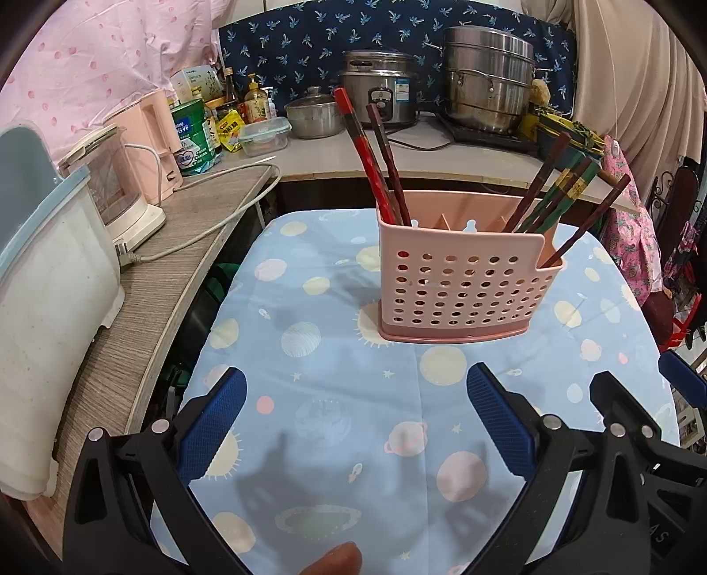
the rice cooker seen at 385,89/the blue planet-print cloth seen at 336,398 closer to camera	blue planet-print cloth
camera-to-wooden side counter seen at 186,266 distance (inches)	12.1
point 203,209–the wooden side counter seen at 186,266 distance (inches)	5.9
the back counter seen at 420,155 to the pink perforated utensil holder seen at 464,288 depth separation (inches)	13.8
depth of point 450,95 (inches)	24.1
